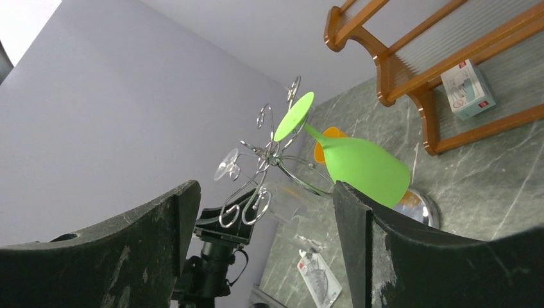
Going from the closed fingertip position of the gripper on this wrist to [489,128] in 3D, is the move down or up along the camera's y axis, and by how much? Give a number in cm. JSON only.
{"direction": "up", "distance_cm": 6.0}

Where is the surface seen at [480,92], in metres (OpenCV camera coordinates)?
(0.347, -0.104, 0.471)

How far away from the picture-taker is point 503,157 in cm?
44.3

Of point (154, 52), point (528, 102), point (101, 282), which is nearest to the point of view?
point (101, 282)

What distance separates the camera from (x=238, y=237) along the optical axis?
0.488 m

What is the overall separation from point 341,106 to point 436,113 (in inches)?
15.60

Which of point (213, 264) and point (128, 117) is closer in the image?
point (213, 264)

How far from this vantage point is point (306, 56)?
89.4 cm

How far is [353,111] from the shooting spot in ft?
2.866

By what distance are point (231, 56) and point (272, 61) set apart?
0.158 metres

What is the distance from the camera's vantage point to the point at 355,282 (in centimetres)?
10.9

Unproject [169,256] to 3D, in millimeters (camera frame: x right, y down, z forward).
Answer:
(-41, 40, 107)

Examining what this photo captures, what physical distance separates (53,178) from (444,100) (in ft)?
3.172

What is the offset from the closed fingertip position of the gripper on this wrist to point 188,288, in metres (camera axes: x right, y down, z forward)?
(-0.153, 0.223, 0.344)

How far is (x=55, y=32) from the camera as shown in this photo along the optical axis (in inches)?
30.59

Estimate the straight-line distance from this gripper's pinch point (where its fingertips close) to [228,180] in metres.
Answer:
0.806

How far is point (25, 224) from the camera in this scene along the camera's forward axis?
0.684 metres

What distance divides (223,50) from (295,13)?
35.0 cm

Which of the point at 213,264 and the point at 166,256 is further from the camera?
the point at 213,264

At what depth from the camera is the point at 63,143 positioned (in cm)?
74.5

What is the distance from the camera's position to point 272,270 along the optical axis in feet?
2.875

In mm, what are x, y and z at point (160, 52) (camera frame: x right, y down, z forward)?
(-381, -327, 901)

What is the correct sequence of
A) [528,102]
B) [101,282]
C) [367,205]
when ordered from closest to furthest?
[101,282], [367,205], [528,102]

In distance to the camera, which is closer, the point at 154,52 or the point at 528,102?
the point at 528,102

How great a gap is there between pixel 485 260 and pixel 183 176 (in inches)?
35.08

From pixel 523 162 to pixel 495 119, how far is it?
9.2 centimetres

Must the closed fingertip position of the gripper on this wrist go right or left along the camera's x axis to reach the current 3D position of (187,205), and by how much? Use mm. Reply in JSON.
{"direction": "left", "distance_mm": 35}
